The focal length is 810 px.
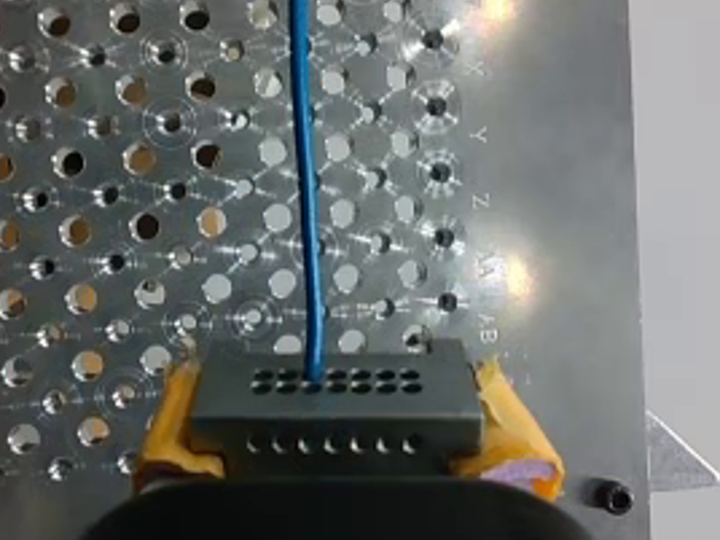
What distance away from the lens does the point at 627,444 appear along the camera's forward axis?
0.866 ft

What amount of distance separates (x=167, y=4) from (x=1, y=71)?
0.052 meters

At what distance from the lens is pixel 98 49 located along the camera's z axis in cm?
23.6

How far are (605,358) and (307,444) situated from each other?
0.568ft

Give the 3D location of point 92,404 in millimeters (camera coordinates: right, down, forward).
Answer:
(-80, 40, 239)

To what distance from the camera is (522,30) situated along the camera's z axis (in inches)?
9.92

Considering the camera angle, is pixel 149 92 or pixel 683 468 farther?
pixel 683 468

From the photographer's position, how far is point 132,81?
0.237 metres

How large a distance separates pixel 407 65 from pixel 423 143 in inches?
0.94

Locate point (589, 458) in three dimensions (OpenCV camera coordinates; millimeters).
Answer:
(73, 60, 262)

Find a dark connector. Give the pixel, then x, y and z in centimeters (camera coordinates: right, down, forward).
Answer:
(337, 404), at (-0.3, 1.9, 11.3)

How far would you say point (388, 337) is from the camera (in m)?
0.251

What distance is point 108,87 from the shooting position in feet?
0.771

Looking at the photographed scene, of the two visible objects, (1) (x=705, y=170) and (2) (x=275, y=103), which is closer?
(2) (x=275, y=103)

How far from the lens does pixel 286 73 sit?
0.242m

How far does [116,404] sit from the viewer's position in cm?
24.0

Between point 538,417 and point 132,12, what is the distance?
17.5 centimetres
